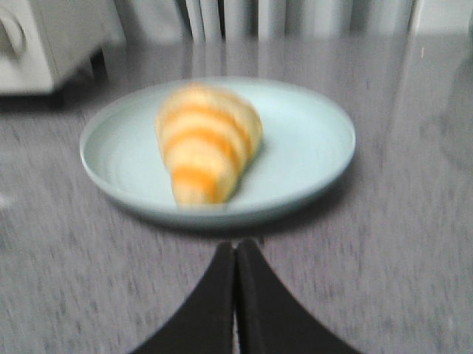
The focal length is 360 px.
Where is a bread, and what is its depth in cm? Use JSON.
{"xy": [209, 130], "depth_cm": 24.5}
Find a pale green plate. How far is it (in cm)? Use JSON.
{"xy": [307, 147], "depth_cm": 29.5}
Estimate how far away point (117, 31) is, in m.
0.643
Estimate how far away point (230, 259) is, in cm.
9.8
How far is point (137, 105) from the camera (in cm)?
32.7
